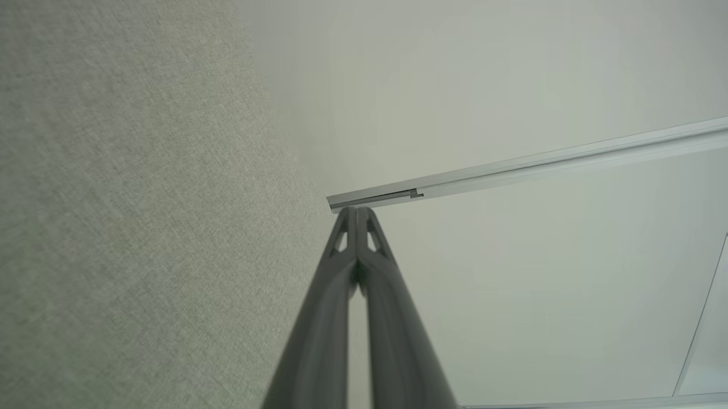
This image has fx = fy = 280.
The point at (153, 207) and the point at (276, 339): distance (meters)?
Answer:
The straight-line distance between the point at (153, 207) and the point at (276, 339) is 0.149 m.
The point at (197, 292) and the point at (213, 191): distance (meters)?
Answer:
The straight-line distance between the point at (197, 292) and the point at (213, 191) is 0.072 m.
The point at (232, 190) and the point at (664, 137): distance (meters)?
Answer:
The straight-line distance between the point at (232, 190) and the point at (664, 137) is 0.862 m.
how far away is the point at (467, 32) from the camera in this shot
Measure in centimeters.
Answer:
The depth of the point at (467, 32) is 55.6 cm.
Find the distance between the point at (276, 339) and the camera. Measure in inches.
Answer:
The point at (276, 339) lies at roughly 9.3 in from the camera.
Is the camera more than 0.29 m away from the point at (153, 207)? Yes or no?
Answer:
no
